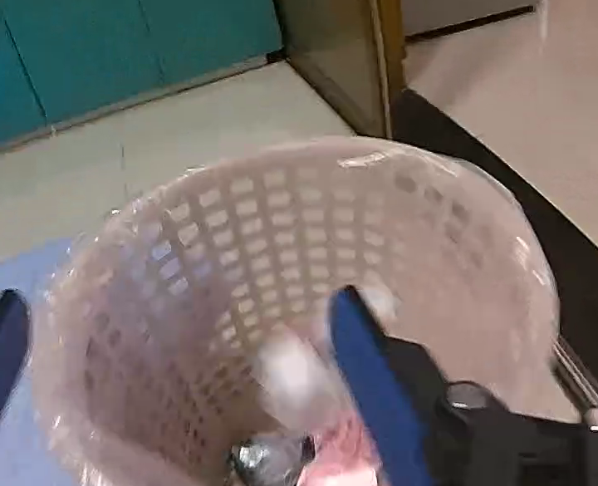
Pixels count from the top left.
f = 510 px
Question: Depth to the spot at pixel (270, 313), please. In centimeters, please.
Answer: approximately 44.7 cm

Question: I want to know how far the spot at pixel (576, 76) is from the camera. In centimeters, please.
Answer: approximately 132.2 cm

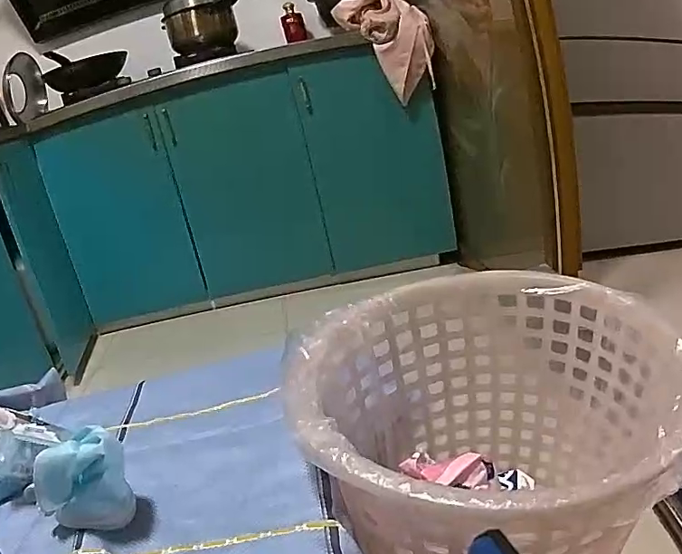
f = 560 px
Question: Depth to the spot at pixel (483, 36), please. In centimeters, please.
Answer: approximately 121.0 cm

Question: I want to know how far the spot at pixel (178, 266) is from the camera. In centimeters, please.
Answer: approximately 177.4 cm

